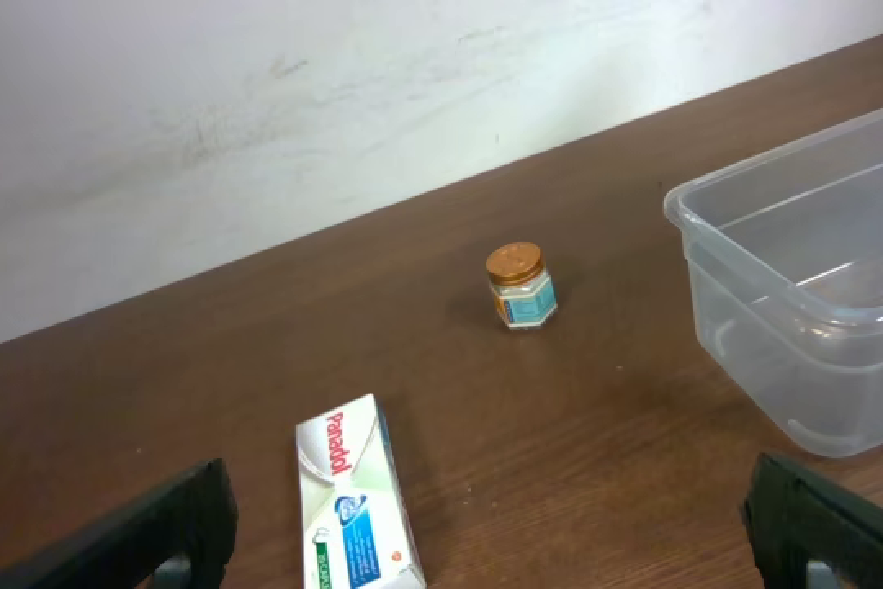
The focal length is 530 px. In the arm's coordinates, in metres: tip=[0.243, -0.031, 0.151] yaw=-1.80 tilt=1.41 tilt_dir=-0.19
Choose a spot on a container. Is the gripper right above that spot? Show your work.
Container: at (851, 231)
Where the gripper would land: below the image
Error right in the image ~ 0.197 m
Error up in the image ~ 0.234 m
Image right, in the arm's axes = (cos(yaw), sin(yaw)) = (cos(-1.80), sin(-1.80)) = (-0.227, -0.974)
Image up, in the arm's axes = (-sin(yaw), cos(yaw)) = (0.974, -0.227)
Move = error right * image right + error up * image up = 0.197 * (-0.227, -0.974) + 0.234 * (0.974, -0.227) = (0.183, -0.245) m
New position = tip + move = (0.243, -0.031) + (0.183, -0.245) = (0.426, -0.276) m
Length of the move = sqrt(0.183**2 + (-0.245)**2) = 0.306 m
Lined up (within 0.02 m)? 0.306 >= 0.02, so no
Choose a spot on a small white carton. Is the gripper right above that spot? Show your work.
Small white carton: at (357, 540)
Where the gripper would land: below the image
Error right in the image ~ -0.100 m
Error up in the image ~ 0.077 m
Image right, in the arm's axes = (cos(yaw), sin(yaw)) = (cos(-1.80), sin(-1.80)) = (-0.227, -0.974)
Image up, in the arm's axes = (-sin(yaw), cos(yaw)) = (0.974, -0.227)
Move = error right * image right + error up * image up = -0.100 * (-0.227, -0.974) + 0.077 * (0.974, -0.227) = (0.098, 0.080) m
New position = tip + move = (0.243, -0.031) + (0.098, 0.080) = (0.341, 0.049) m
Length of the move = sqrt(0.098**2 + 0.080**2) = 0.127 m
Lined up (within 0.02 m)? 0.127 >= 0.02, so no
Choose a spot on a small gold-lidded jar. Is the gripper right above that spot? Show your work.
Small gold-lidded jar: at (520, 280)
Where the gripper would land: below the image
Error right in the image ~ -0.012 m
Error up in the image ~ 0.242 m
Image right, in the arm's axes = (cos(yaw), sin(yaw)) = (cos(-1.80), sin(-1.80)) = (-0.227, -0.974)
Image up, in the arm's axes = (-sin(yaw), cos(yaw)) = (0.974, -0.227)
Move = error right * image right + error up * image up = -0.012 * (-0.227, -0.974) + 0.242 * (0.974, -0.227) = (0.238, -0.043) m
New position = tip + move = (0.243, -0.031) + (0.238, -0.043) = (0.481, -0.074) m
Length of the move = sqrt(0.238**2 + (-0.043)**2) = 0.242 m
Lined up (within 0.02 m)? 0.242 >= 0.02, so no
